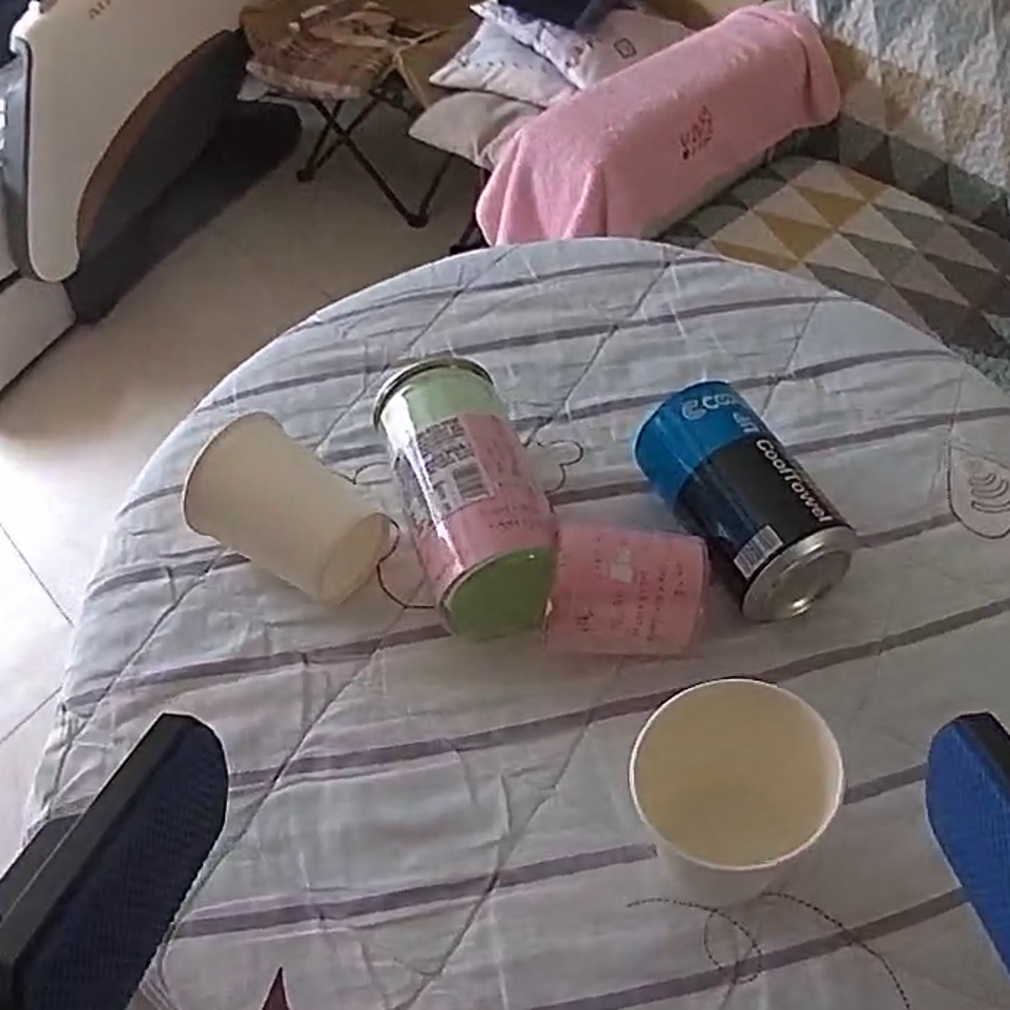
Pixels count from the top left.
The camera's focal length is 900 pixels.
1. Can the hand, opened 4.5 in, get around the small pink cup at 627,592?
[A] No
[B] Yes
[B]
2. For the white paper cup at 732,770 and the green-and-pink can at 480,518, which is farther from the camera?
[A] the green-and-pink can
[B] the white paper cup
[A]
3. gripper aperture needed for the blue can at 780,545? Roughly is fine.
2 in
